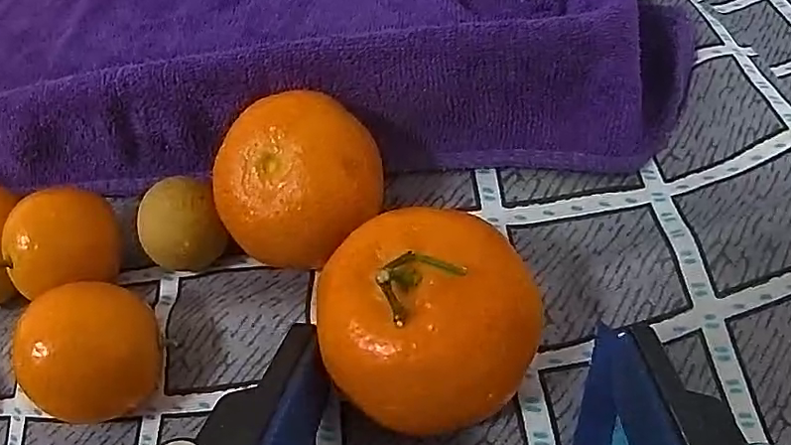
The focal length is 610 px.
Q: What sign is the big orange located at x=83, y=351's horizontal offset from centre if rightward counts as positive, negative or positive?
A: Negative.
Q: Is this statement false or true: the big orange located at x=83, y=351 is not to the right of the larger orange located at x=431, y=311?
A: True.
